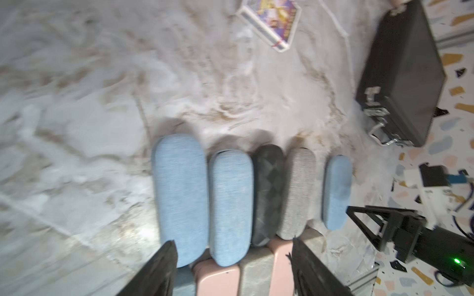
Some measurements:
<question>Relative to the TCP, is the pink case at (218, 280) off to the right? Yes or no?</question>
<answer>No.</answer>
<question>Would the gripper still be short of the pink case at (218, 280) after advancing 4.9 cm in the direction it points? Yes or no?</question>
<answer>Yes.</answer>
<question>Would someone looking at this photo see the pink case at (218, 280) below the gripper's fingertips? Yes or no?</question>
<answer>Yes.</answer>
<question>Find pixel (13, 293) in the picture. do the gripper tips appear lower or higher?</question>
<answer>Higher.</answer>
